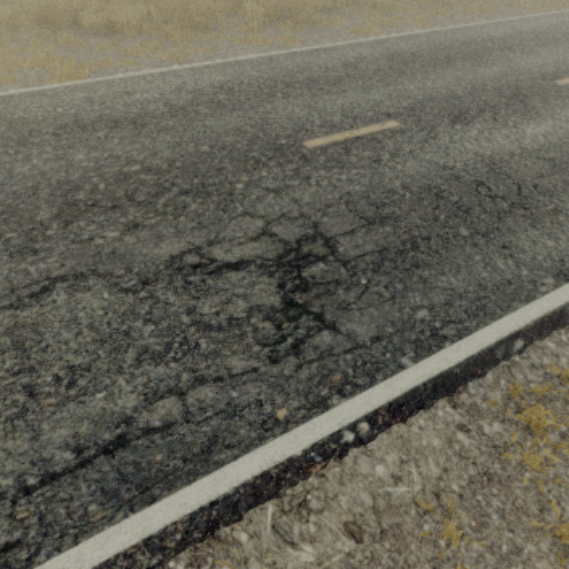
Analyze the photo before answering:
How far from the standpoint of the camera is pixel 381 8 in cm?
1359

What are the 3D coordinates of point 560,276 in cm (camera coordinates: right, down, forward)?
(301, -10, 580)

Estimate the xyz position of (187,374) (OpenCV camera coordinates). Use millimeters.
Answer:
(-816, 745, 4316)

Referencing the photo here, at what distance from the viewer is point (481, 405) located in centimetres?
463

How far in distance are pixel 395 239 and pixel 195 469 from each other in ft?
11.1

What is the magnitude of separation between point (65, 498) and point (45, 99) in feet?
21.2

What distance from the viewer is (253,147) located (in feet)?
23.1

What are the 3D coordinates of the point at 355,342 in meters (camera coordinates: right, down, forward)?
(0.64, 0.52, 4.79)

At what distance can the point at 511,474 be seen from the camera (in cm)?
422

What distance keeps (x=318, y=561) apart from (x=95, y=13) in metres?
11.6

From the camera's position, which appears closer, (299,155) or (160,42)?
(299,155)

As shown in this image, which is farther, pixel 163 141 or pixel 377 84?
pixel 377 84

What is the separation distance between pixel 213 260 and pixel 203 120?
10.4 ft

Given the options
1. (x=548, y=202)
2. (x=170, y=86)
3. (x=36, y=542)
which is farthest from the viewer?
(x=170, y=86)

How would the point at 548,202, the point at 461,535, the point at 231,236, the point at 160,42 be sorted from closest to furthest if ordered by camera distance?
the point at 461,535
the point at 231,236
the point at 548,202
the point at 160,42

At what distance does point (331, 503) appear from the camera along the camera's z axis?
387 centimetres

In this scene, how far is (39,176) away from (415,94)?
20.6 feet

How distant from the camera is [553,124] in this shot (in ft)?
27.8

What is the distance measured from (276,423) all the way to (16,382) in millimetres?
2090

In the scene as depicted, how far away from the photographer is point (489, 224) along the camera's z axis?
248 inches

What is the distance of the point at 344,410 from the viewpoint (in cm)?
429

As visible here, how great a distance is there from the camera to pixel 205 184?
247 inches

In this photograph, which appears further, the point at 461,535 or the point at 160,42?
the point at 160,42
